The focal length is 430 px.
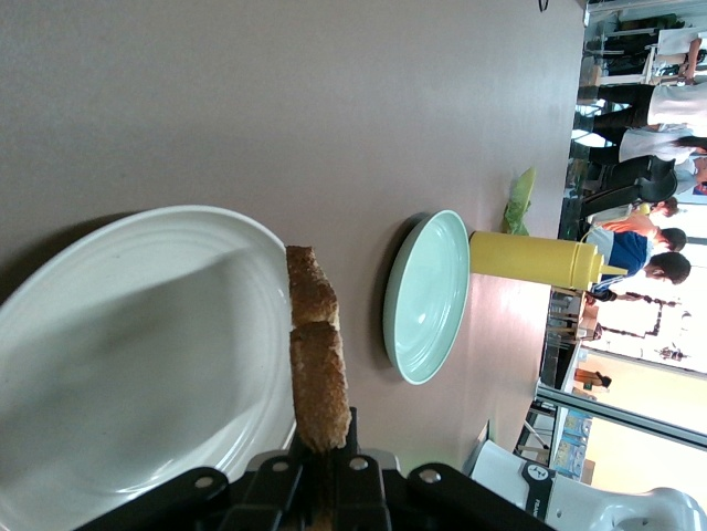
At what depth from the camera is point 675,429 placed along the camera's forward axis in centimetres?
128.0

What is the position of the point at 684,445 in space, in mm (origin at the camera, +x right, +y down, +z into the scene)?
(977, 522, 1268)

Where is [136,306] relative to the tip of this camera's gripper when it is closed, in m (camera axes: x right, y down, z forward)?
(-0.102, -0.044, 0.052)

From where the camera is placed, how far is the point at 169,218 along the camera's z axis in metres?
0.219

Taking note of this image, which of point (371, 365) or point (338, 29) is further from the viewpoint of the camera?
point (371, 365)

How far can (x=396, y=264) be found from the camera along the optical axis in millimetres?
437

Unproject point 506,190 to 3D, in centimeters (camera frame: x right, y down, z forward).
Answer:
(27.0, -14.3, 77.0)

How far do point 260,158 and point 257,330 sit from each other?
0.370ft

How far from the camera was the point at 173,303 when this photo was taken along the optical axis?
0.233 m

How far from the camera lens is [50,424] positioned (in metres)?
0.186

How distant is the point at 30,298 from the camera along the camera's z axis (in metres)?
0.171

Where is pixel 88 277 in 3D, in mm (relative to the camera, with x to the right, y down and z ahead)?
(-123, 3, 194)

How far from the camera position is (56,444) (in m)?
0.188

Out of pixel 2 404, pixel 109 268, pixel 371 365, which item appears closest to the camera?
pixel 2 404

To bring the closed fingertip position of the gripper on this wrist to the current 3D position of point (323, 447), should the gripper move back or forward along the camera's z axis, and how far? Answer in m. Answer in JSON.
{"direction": "back", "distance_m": 0.034}

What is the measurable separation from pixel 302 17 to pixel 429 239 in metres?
0.278

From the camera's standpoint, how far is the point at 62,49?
17.9cm

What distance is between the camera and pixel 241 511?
9.2 cm

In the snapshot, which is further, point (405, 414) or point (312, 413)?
point (405, 414)

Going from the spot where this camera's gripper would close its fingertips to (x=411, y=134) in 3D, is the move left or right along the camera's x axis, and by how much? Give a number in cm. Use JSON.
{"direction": "right", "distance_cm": 6.7}

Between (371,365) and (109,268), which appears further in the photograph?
(371,365)

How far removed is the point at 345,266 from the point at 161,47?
0.710 feet

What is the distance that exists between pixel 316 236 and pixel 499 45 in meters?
0.485

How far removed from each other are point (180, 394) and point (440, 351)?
385mm

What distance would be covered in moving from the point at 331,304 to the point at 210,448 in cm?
16.1

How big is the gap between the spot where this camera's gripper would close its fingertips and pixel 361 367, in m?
0.270

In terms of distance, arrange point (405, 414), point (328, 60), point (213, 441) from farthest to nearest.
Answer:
1. point (405, 414)
2. point (328, 60)
3. point (213, 441)
